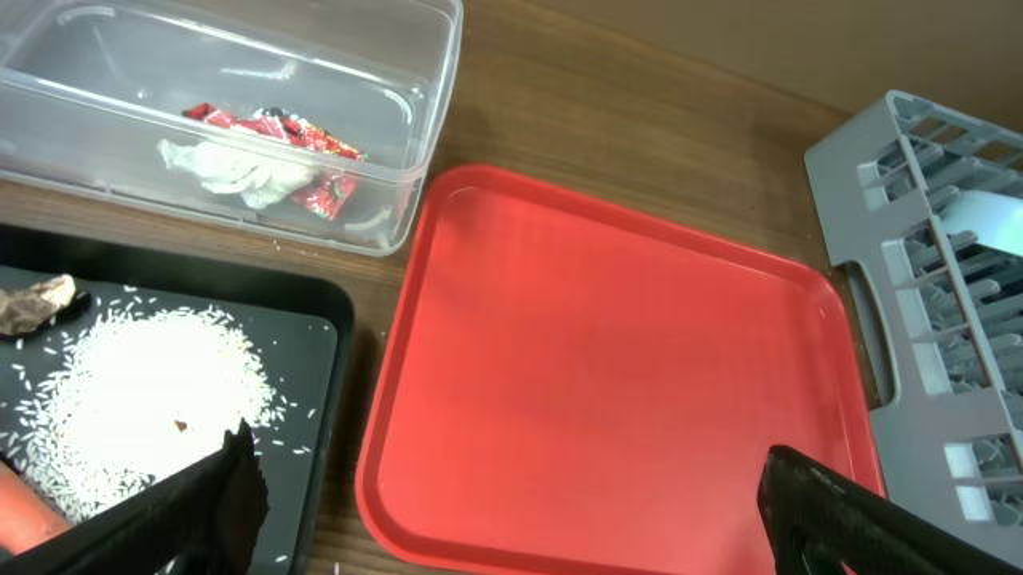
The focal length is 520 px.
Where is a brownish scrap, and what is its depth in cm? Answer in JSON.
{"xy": [34, 304], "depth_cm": 29.5}
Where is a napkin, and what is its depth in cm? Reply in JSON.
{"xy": [224, 160], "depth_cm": 32.3}
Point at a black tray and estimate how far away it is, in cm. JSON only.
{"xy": [320, 345], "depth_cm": 34.7}
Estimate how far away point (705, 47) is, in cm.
61.0
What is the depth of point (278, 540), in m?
0.293
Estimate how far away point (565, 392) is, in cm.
38.6
